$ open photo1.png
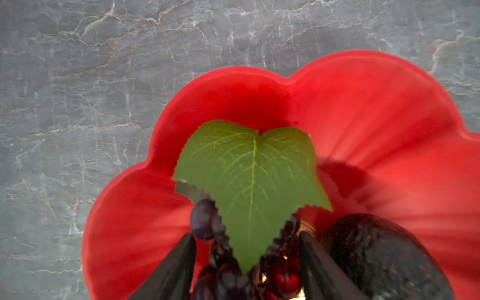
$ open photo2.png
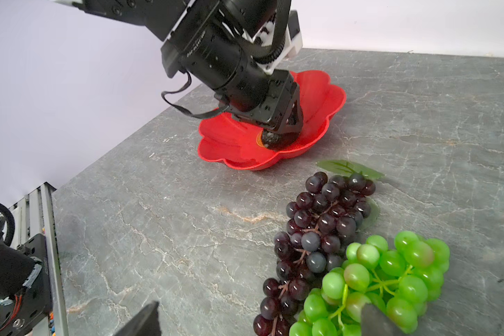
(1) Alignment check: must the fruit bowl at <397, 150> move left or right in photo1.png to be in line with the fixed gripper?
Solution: left
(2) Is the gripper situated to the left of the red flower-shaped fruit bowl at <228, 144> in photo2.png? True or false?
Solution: false
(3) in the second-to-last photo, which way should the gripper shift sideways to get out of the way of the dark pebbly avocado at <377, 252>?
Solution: left
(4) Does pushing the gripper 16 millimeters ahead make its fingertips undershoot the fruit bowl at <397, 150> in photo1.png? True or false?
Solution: true
